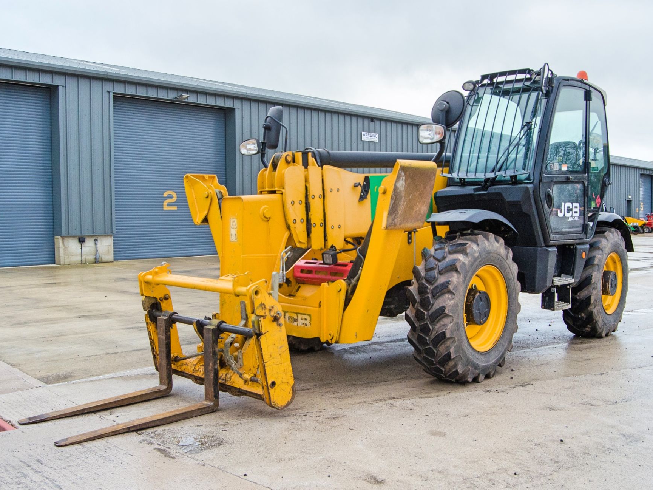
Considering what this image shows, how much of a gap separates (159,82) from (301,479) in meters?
16.2

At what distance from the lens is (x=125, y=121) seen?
18.1 meters

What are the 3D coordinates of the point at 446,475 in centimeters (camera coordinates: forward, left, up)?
(352, -65, -125)

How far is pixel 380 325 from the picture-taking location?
8.64 metres

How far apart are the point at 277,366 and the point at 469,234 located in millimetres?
2085

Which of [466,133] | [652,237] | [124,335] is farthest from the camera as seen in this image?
[652,237]

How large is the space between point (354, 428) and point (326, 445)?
34cm

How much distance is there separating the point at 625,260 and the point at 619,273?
17 cm

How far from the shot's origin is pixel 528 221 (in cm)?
605

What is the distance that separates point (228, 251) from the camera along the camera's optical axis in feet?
17.6

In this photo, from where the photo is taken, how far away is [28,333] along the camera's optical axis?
7.89 meters

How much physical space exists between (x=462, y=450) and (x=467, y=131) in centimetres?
353

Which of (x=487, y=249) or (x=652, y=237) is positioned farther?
(x=652, y=237)

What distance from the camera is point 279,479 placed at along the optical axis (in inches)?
139

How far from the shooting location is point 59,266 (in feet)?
54.4

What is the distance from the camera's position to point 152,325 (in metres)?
5.29

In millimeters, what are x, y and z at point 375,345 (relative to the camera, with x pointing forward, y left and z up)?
(7223, -544, -1109)

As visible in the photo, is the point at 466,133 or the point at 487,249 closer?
the point at 487,249

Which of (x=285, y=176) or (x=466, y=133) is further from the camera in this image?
(x=466, y=133)

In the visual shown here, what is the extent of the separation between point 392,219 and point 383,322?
4.00 metres

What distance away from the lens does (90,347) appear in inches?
282

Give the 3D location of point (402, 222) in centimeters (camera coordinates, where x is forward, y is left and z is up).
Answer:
(520, -60, 18)

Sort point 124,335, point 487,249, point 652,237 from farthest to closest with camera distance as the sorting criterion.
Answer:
point 652,237
point 124,335
point 487,249
